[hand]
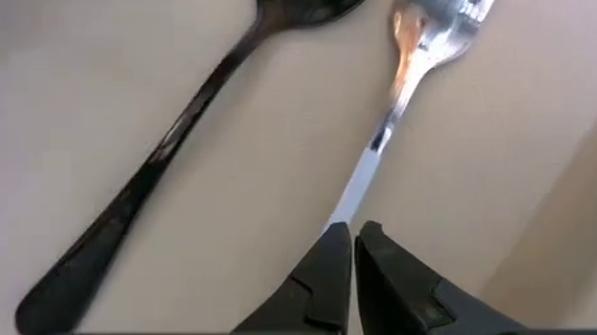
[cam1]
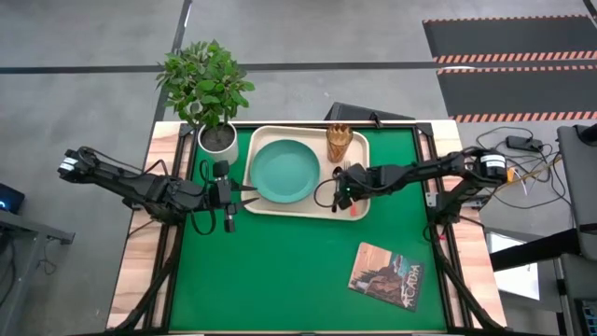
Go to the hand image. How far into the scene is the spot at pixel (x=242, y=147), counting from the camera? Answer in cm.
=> 12.6
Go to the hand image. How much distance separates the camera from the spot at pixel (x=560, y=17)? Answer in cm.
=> 11.8
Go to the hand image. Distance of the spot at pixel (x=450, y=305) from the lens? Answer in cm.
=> 6.3
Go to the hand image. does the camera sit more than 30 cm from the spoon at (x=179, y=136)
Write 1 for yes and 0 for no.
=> 0
